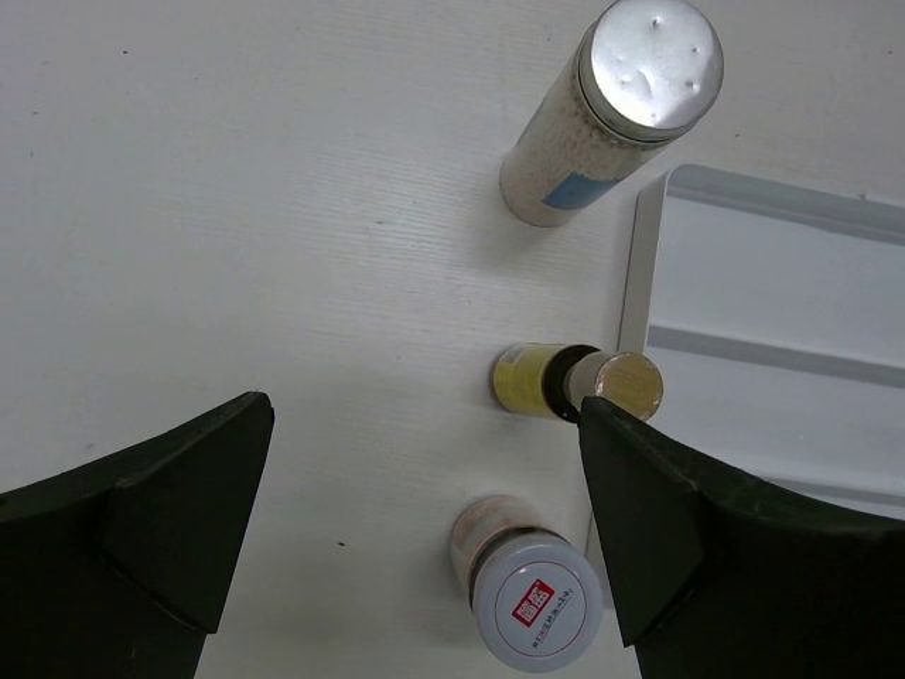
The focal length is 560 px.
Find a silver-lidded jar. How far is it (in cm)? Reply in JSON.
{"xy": [642, 78], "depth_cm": 21.4}
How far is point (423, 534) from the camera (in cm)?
34.4
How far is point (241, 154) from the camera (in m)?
0.339
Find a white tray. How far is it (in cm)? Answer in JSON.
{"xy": [765, 303], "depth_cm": 37.3}
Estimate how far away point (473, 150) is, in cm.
35.7
